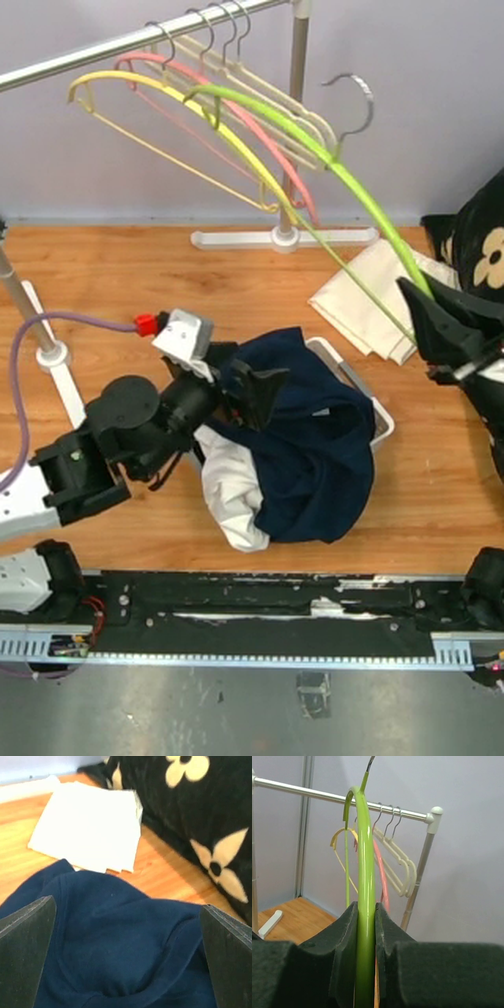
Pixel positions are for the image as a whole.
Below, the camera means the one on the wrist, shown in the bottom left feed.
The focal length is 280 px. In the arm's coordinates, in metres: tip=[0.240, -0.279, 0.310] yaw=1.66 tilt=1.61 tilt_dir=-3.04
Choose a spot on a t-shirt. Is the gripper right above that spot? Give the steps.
T-shirt: at (110, 963)
Going straight down, the gripper lands at: (96, 972)
Gap right in the image ≈ 0.010 m
Gap up in the image ≈ 0.008 m
Image right, in the arm's axes = (cos(yaw), sin(yaw)) = (cos(1.66), sin(1.66)) = (-0.089, 0.996)
Image up, in the arm's axes = (-sin(yaw), cos(yaw)) = (-0.996, -0.089)
Move = gap right · image right + gap up · image up = 0.010 · (-0.089, 0.996) + 0.008 · (-0.996, -0.089) = (-0.009, 0.009) m
Goal = tip + move = (0.240, -0.279) + (-0.009, 0.009) = (0.231, -0.270) m
Length of the move = √((-0.009)² + 0.009²) = 0.013 m
Lined up (within 0.02 m)? 0.013 < 0.02, so yes
